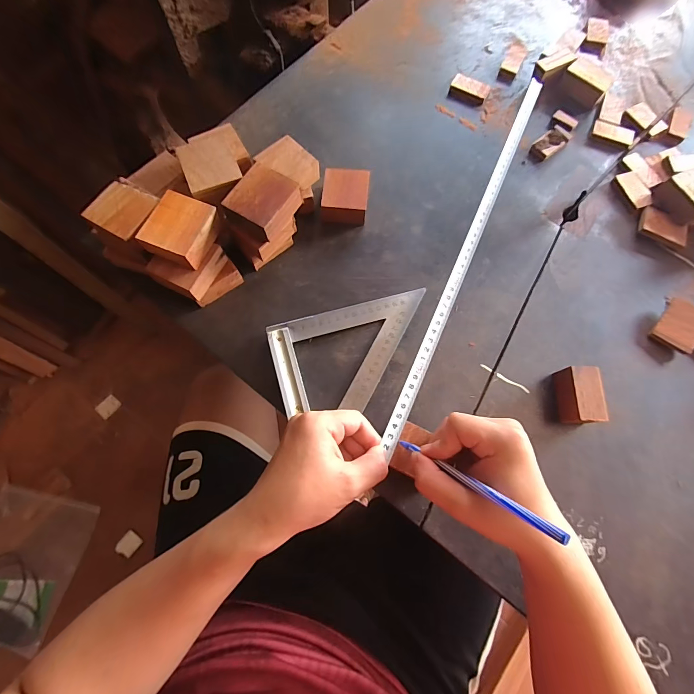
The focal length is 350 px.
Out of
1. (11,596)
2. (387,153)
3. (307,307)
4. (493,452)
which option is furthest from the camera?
(11,596)

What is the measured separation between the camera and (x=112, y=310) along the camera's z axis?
3.843 feet

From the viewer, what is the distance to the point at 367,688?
34.1 centimetres

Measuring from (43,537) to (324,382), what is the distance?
1239 mm

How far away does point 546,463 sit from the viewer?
36.4 cm

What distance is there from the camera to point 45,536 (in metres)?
1.053

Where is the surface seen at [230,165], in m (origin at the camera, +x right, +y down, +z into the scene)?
(-0.123, -0.190, 0.365)

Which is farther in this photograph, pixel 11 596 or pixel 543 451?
pixel 11 596

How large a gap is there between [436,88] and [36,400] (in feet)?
4.807

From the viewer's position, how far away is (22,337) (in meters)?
1.114

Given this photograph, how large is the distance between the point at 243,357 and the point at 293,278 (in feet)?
0.361

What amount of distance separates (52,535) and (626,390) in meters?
1.476

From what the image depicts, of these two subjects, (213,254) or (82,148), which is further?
(82,148)

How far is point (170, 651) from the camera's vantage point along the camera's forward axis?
269mm

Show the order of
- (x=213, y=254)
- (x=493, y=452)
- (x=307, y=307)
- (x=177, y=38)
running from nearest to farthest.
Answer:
(x=493, y=452)
(x=213, y=254)
(x=307, y=307)
(x=177, y=38)

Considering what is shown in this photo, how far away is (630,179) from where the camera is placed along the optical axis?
46.7 cm

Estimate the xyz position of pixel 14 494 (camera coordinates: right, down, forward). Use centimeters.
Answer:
(-100.2, 44.5, 104.9)

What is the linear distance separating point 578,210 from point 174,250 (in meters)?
0.497

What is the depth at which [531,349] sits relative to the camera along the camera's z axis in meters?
0.397

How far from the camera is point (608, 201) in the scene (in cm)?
46.5

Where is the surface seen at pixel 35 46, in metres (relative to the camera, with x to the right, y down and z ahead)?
(-0.791, -0.765, 0.884)

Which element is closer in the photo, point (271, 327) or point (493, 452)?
point (493, 452)

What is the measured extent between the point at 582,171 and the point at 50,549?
159.9cm
